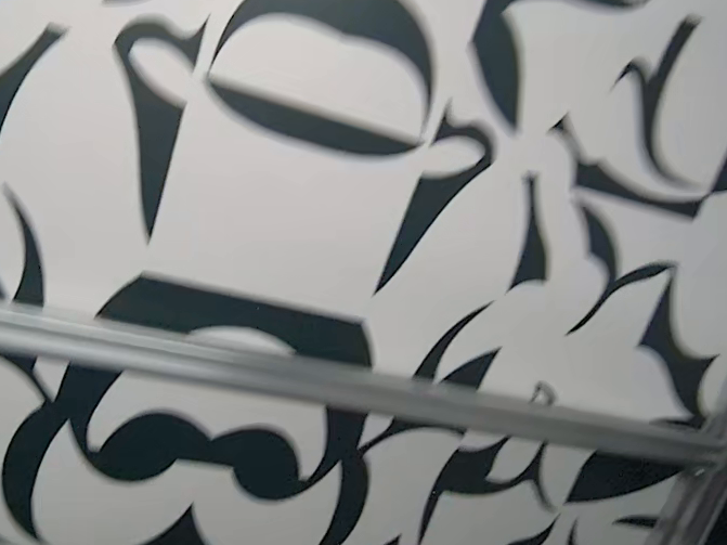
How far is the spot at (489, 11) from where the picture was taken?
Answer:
68.9 cm
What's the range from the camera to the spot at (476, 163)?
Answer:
73.2 cm
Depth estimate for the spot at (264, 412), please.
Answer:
71.7 cm
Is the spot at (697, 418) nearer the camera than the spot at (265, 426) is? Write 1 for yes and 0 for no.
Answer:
0
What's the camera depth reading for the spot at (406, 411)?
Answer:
76.1 cm
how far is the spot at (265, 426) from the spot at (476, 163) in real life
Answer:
30.6 cm
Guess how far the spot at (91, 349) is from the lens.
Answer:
58.5 cm
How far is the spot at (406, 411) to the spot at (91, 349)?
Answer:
32.5 cm
